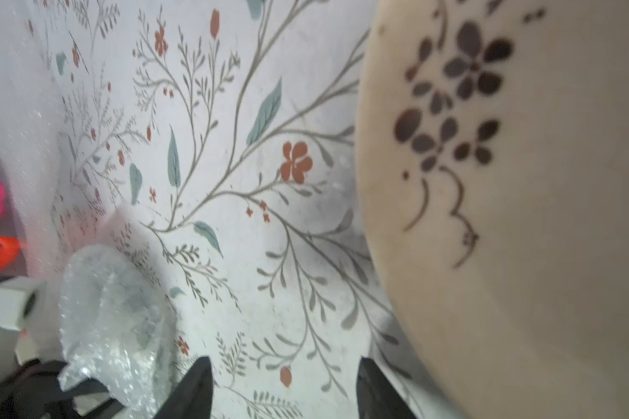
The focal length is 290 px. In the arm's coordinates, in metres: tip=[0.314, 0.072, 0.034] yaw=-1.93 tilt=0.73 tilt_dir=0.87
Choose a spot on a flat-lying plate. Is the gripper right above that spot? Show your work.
Flat-lying plate: pixel (528, 135)
Spot straight below the gripper: (329, 335)
Offset right in the picture ≈ 0.051 m
Offset up in the picture ≈ 0.072 m
Picture right, in the arm's axes = (cos(yaw), sin(yaw)) = (cos(-1.93), sin(-1.93)) = (-0.352, -0.936)
Picture up, in the arm's axes = (-sin(yaw), cos(yaw)) = (0.936, -0.352)
Move = offset right × picture right + offset up × picture up = 0.051 × (-0.352, -0.936) + 0.072 × (0.936, -0.352) = (0.049, -0.073) m
New position = tip + move = (0.314, 0.072) + (0.049, -0.073) = (0.363, -0.001) m
Length of the move = √(0.049² + (-0.073)²) = 0.088 m
Lined up (within 0.02 m)? 0.088 ≥ 0.02, so no
